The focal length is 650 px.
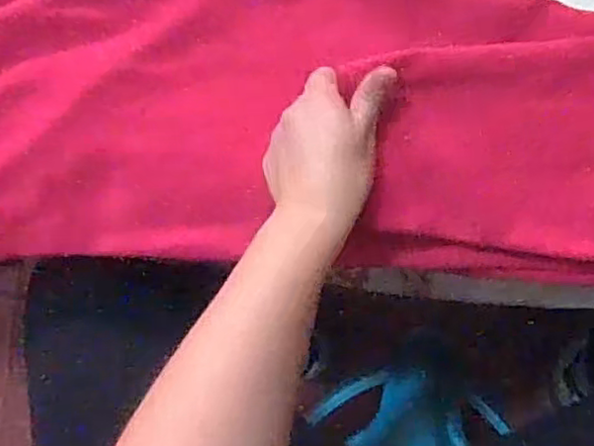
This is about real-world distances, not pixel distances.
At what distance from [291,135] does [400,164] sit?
0.250 ft

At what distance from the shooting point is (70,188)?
1.655ft

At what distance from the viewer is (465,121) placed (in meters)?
0.430

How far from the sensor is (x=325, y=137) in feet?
1.321

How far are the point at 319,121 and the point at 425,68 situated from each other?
0.083 meters

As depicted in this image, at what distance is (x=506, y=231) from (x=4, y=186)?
14.43 inches

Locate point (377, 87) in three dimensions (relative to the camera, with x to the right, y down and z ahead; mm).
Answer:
(52, -86, 406)

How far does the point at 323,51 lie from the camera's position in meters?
0.485

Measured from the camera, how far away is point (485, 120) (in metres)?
0.429

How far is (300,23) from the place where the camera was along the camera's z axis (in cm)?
48.0

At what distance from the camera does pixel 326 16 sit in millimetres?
475

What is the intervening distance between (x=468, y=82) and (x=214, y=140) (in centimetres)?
19.9

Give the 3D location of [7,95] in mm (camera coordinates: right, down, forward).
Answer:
(-206, -94, 499)

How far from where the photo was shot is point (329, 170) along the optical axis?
39.3 centimetres

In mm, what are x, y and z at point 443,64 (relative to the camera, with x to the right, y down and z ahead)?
(100, -107, 425)

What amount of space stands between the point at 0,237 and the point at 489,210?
0.359 meters

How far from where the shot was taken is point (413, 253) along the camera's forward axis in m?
0.435
